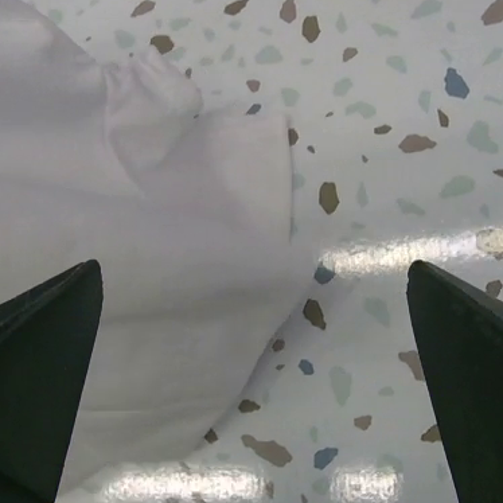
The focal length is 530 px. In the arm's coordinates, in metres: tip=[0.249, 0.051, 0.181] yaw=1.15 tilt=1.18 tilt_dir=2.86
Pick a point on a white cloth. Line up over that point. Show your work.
White cloth: at (183, 199)
Spot straight below the gripper: (347, 320)
Offset right in the image ≈ -0.096 m
Offset up in the image ≈ 0.075 m
Image right, in the arm's axes = (cos(yaw), sin(yaw)) = (cos(1.15), sin(1.15)) = (0.408, 0.913)
Image up, in the arm's axes = (-sin(yaw), cos(yaw)) = (-0.913, 0.408)
Move = offset right * image right + offset up * image up = -0.096 * (0.408, 0.913) + 0.075 * (-0.913, 0.408) = (-0.108, -0.057) m
Target = tip + move = (0.249, 0.051) + (-0.108, -0.057) = (0.141, -0.006) m
Length of the move = sqrt((-0.108)^2 + (-0.057)^2) = 0.122 m
Lined up already (within 0.02 m)? 0.122 >= 0.02, so no
